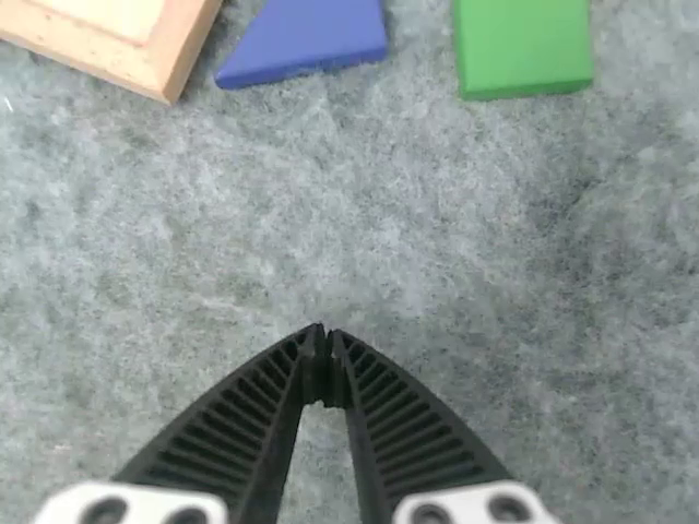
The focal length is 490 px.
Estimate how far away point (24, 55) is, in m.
0.14
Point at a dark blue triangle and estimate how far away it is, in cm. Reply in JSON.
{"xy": [308, 39], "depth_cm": 13.6}
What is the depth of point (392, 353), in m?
0.14
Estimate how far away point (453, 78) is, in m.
0.14
